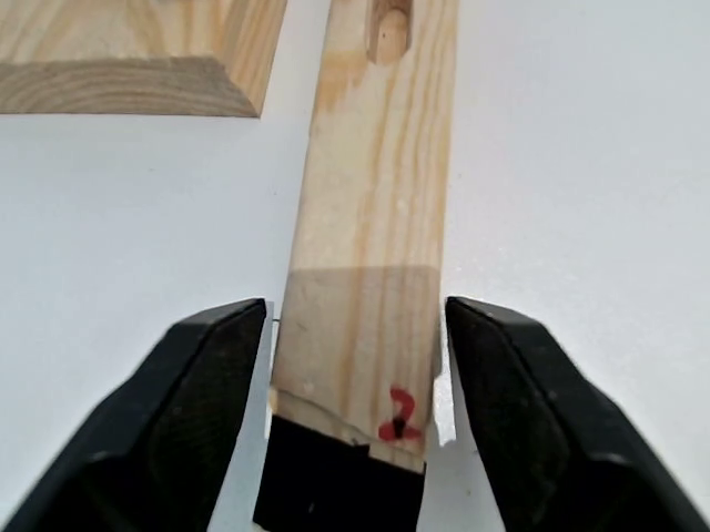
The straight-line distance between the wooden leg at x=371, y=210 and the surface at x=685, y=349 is 93 mm.
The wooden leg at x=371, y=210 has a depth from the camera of 97 mm.
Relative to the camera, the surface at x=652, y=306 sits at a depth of 93 mm.
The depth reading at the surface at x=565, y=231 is 100 mm.
